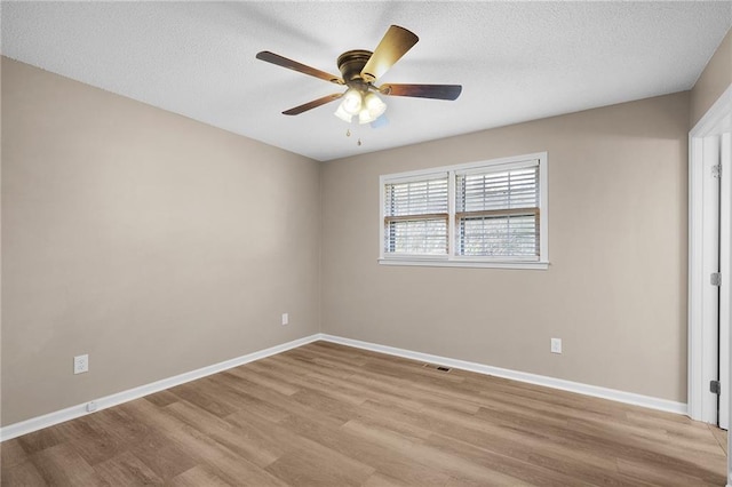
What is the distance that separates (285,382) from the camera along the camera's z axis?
313 cm

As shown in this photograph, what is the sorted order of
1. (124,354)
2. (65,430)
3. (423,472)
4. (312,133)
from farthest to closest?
(312,133)
(124,354)
(65,430)
(423,472)

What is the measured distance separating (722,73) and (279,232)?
3.85 meters

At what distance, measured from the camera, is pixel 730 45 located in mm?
1844

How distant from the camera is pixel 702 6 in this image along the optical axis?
1.67 meters

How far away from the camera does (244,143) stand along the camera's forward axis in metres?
3.68

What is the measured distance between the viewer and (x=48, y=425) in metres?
2.31

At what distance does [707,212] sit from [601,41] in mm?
1471

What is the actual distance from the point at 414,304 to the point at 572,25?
9.19 ft

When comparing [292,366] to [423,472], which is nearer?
[423,472]

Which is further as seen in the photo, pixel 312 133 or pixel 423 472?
pixel 312 133

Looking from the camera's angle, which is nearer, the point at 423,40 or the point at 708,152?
the point at 423,40

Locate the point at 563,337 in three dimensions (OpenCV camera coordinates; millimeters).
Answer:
(1739, 832, 3004)

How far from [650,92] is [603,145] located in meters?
0.46

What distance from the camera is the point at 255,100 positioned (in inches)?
109

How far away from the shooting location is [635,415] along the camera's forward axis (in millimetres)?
2516

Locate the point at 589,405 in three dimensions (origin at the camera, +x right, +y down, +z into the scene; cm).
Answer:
(176, 127, 268)

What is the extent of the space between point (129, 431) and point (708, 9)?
4121 mm

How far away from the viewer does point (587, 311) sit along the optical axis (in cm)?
290

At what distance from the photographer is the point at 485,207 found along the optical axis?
3494 millimetres

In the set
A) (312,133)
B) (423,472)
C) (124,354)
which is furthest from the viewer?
(312,133)

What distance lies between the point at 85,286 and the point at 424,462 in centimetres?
265

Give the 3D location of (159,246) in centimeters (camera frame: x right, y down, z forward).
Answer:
(-180, 2, 297)
